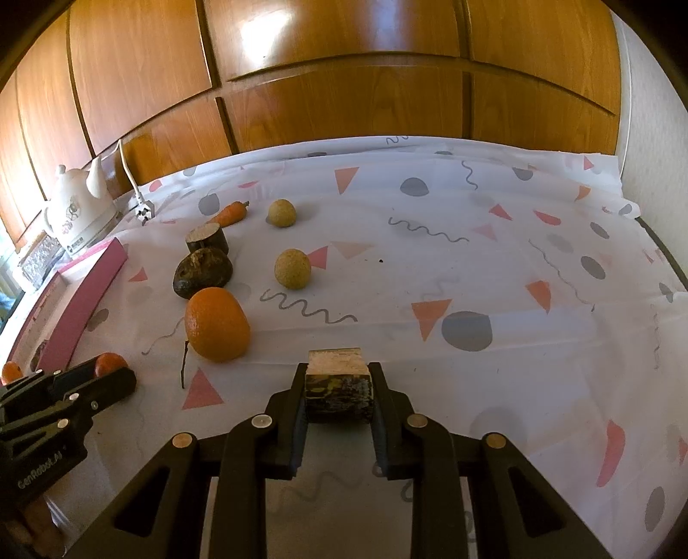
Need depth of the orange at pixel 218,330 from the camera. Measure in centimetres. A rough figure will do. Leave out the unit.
12
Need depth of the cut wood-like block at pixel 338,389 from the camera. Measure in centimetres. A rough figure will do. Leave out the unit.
10
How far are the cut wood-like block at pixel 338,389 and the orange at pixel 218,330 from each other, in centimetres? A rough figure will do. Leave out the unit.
7
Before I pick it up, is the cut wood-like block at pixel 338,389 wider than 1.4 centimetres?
Yes.
